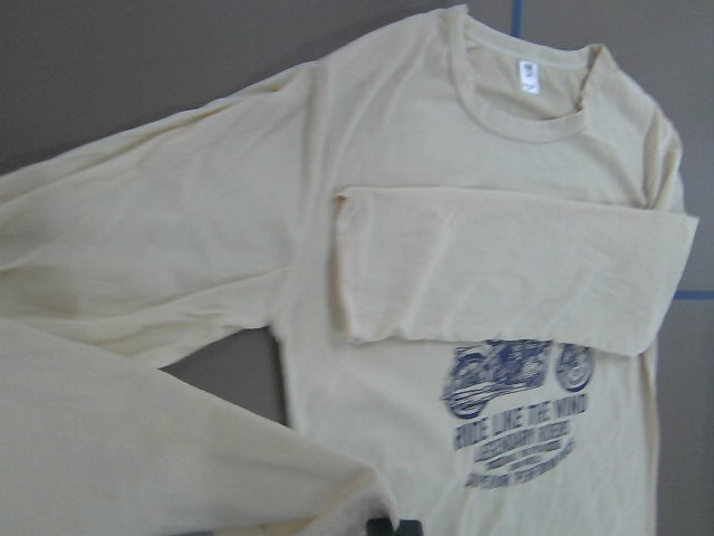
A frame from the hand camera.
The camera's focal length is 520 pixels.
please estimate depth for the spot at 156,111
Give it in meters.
Around 0.283 meters.

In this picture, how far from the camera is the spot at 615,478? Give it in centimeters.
Around 49.8 centimeters.

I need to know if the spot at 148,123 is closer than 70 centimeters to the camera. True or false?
True.

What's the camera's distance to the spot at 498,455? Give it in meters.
Around 0.417 meters.

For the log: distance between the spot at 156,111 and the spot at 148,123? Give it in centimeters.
Around 0.8 centimeters.

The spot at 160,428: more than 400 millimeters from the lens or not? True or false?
False.

